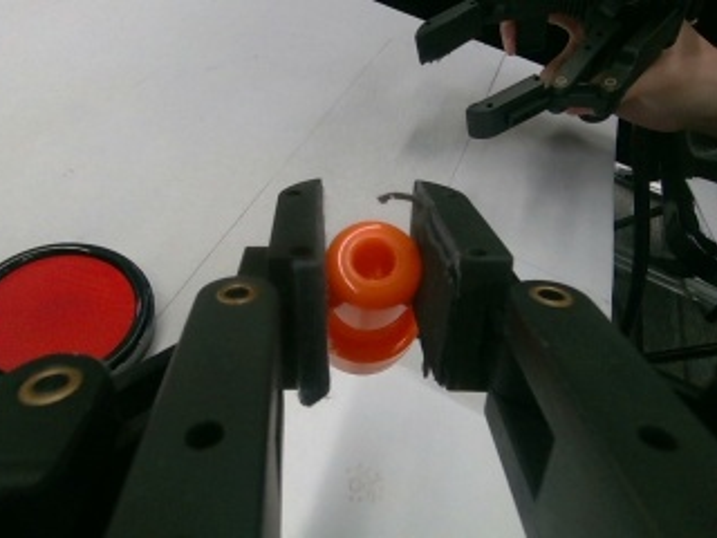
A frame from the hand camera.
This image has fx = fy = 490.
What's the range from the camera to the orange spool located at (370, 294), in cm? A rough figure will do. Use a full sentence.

The image puts the orange spool located at (370, 294) at a depth of 10 centimetres.

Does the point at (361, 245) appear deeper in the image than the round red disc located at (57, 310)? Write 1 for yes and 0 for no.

0

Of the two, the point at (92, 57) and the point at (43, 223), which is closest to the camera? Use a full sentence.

Between the point at (92, 57) and the point at (43, 223), the one closer to the camera is the point at (43, 223).

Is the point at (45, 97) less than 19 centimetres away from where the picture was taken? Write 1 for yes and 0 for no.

0

